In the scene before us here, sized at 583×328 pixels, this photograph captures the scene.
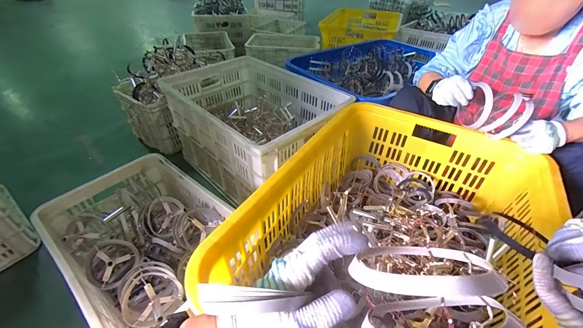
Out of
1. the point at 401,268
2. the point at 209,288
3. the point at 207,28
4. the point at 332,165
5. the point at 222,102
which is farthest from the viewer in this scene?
the point at 207,28

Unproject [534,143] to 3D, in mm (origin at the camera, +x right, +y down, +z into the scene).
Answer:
(606, -51, 640)

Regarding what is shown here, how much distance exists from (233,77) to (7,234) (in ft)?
3.441

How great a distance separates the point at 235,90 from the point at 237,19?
1208 mm

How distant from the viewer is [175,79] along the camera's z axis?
110.8 cm

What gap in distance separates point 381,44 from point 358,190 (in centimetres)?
112.7

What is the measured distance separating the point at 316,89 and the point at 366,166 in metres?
0.380

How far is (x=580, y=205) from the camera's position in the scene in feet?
2.334

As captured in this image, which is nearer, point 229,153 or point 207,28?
point 229,153

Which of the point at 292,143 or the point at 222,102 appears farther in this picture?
the point at 222,102

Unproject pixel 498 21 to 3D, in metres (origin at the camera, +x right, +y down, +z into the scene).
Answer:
(0.665, -0.458, 0.825)

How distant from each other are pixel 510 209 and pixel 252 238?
745 mm

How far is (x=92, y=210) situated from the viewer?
0.798 m

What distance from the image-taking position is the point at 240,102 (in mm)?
1350

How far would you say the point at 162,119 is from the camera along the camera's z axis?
118.7 cm

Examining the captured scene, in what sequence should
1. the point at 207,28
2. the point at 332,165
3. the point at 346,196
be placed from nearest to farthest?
1. the point at 346,196
2. the point at 332,165
3. the point at 207,28

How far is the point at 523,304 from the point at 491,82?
68.1 cm

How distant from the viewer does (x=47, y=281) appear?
3.197ft

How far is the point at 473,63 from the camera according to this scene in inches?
35.21

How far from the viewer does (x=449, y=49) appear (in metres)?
0.921

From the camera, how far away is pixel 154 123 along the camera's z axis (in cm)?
119.3

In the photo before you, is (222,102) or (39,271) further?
(222,102)

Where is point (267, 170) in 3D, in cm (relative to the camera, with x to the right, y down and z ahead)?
(-7.2, 2.0, 77.3)
